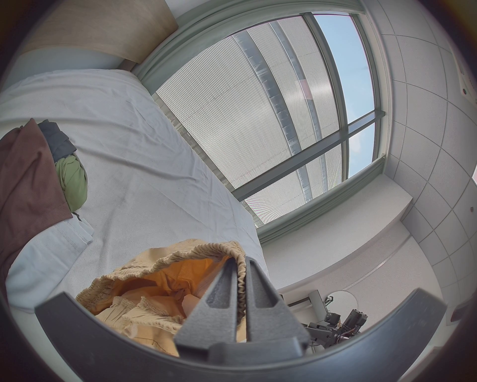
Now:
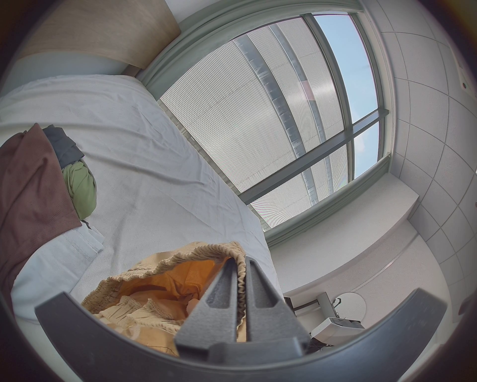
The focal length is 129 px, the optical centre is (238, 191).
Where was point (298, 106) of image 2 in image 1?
[295, 104]
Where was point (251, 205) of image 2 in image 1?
[245, 202]
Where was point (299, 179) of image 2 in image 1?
[294, 177]
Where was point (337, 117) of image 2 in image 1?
[334, 117]
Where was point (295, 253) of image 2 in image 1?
[288, 250]
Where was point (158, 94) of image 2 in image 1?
[153, 89]
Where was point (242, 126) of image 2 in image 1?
[237, 122]
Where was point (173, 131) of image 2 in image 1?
[167, 126]
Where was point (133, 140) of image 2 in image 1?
[126, 134]
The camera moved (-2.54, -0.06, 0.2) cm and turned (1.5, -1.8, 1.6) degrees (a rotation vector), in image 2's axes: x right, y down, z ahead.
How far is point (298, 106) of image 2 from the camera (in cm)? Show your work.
Match in image 1: (295, 104)
Lens distortion: too large to triangulate
Depth ≈ 107.3 cm
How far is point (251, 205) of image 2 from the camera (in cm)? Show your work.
Match in image 1: (245, 202)
Lens distortion: small
With the camera's turn undone = (245, 202) rotated by (-1.5, 1.8, -1.6) degrees = (249, 205)
Shift in x = 249 − 251 = -2 px, too small to triangulate
Depth ≈ 159.1 cm
